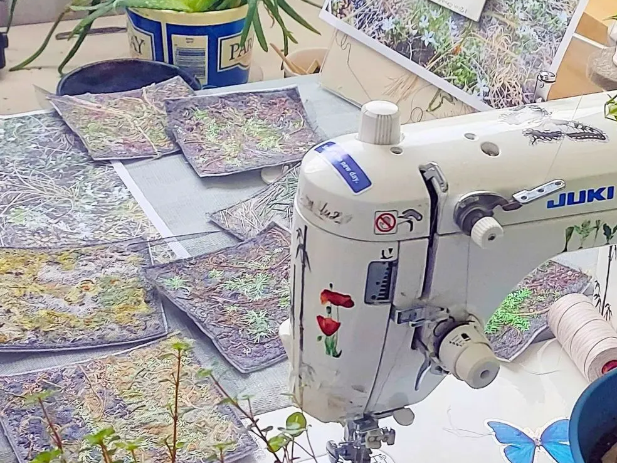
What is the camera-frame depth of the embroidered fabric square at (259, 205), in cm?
98.9
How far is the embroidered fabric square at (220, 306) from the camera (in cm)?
86.4
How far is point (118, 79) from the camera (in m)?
1.216
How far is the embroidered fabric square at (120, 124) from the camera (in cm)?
111.4
